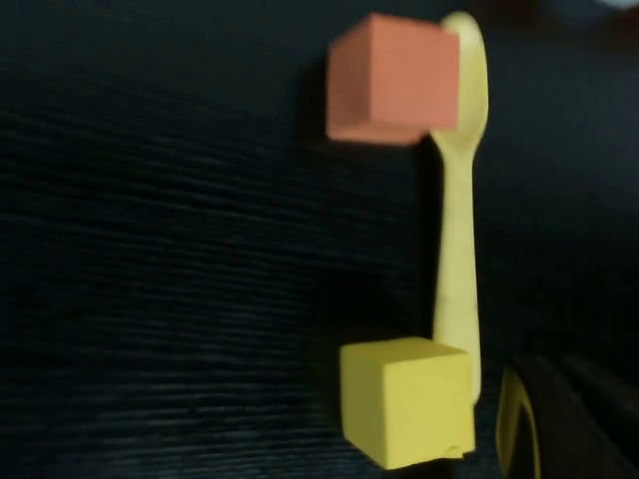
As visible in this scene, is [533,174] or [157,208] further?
[533,174]

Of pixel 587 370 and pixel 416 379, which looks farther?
pixel 416 379

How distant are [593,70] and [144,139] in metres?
0.220

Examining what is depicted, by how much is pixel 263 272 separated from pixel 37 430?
0.092m

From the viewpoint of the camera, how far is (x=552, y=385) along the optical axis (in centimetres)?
9.6

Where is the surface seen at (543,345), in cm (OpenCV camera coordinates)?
(10.5, 4.5, 27.9)

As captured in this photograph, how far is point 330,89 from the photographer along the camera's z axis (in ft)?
0.771

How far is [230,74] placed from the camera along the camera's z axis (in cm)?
22.7

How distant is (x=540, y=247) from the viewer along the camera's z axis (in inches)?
11.01

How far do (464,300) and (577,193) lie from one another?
0.087 meters

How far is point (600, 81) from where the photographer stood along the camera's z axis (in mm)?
300

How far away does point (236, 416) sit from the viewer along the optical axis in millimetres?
223

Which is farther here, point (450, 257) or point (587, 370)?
point (450, 257)

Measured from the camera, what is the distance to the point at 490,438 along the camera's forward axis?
26.7cm

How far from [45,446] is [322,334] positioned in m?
0.104

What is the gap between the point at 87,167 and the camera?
206 mm

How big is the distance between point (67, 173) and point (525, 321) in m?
0.201

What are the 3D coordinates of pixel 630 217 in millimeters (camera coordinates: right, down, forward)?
(157, -16, 303)

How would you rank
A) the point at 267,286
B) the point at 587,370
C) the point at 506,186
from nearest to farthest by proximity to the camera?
1. the point at 587,370
2. the point at 267,286
3. the point at 506,186

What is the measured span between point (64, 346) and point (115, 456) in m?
0.042

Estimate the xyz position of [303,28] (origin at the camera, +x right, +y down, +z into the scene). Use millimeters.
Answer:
(-5, -87, 239)

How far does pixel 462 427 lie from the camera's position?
207 mm

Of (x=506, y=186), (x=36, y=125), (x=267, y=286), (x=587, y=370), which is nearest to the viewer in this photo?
(x=587, y=370)
